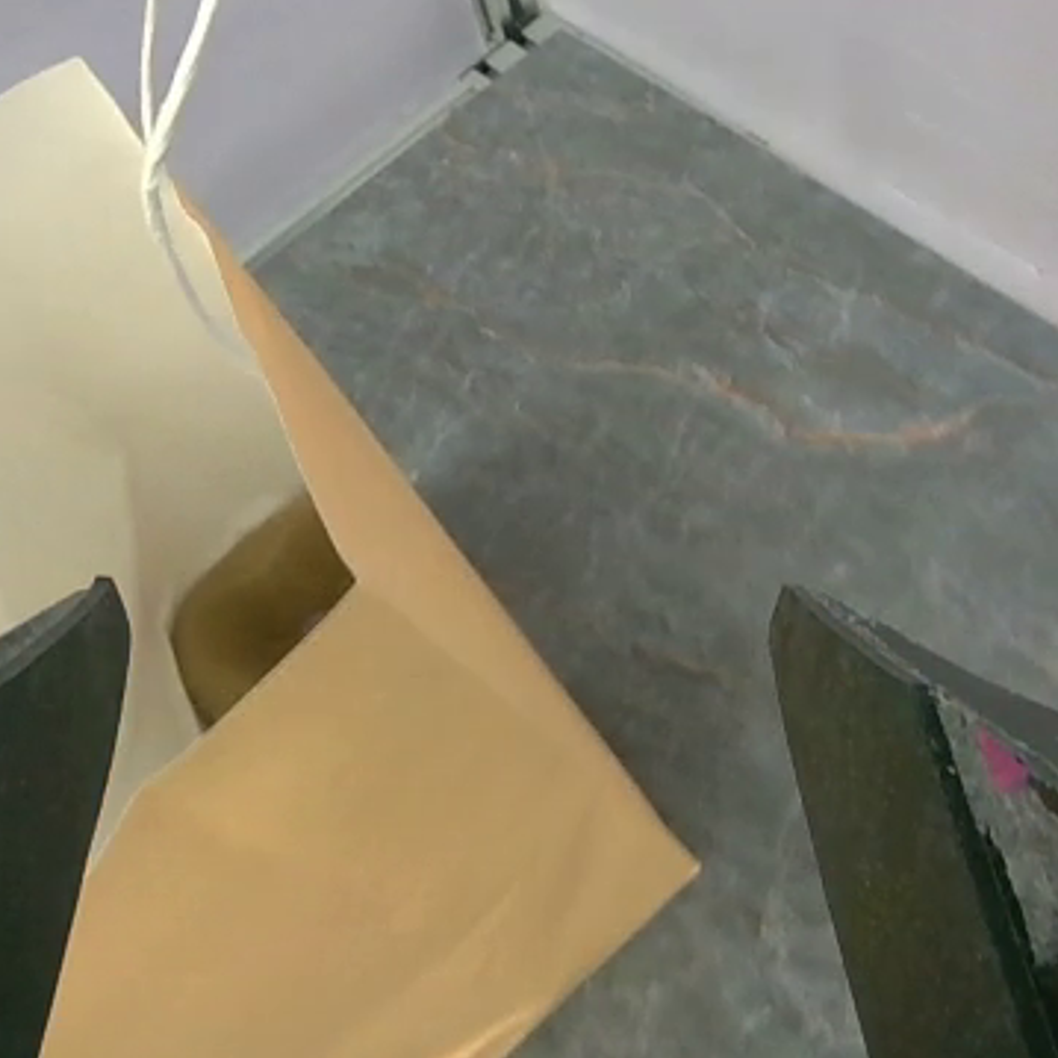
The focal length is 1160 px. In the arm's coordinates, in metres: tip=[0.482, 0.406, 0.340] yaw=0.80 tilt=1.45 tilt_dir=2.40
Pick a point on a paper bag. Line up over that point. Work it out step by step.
Paper bag: at (346, 885)
Going straight down, the gripper lands at: (687, 997)
Error right in the image: about -0.055 m
Error up in the image: about -0.004 m
Image right, in the arm's axes = (cos(yaw), sin(yaw)) = (cos(0.80), sin(0.80)) = (0.697, 0.717)
Image up, in the arm's axes = (-sin(yaw), cos(yaw)) = (-0.717, 0.697)
Move = error right * image right + error up * image up = -0.055 * (0.697, 0.717) + (-0.004) * (-0.717, 0.697) = (-0.035, -0.042) m
Goal = tip + move = (0.482, 0.406) + (-0.035, -0.042) = (0.447, 0.364) m
Distance to move = sqrt((-0.035)^2 + (-0.042)^2) = 0.055 m
Lined up before the move (within 0.02 m)? 0.055 >= 0.02, so no
